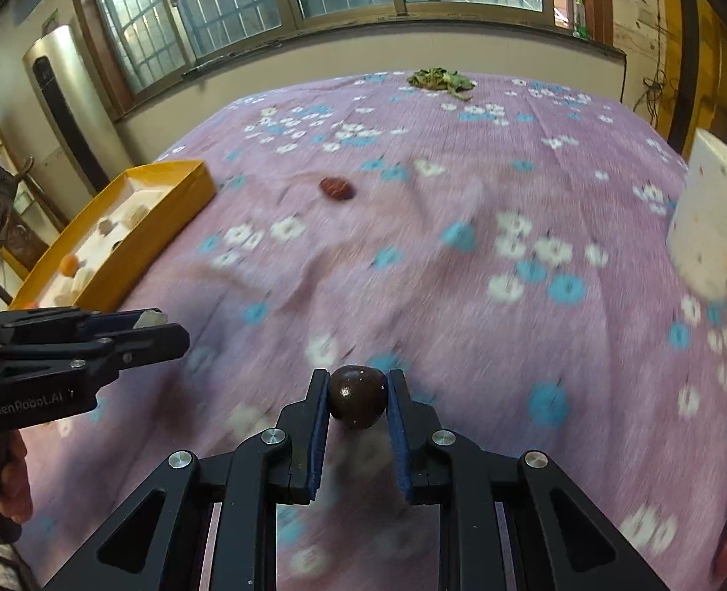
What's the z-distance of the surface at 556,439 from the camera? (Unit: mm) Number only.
107
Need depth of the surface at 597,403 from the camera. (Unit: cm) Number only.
11.1
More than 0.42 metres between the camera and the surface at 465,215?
no
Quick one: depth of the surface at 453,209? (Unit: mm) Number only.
207
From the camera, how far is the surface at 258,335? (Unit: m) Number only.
0.169
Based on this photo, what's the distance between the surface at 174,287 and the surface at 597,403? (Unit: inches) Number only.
11.4
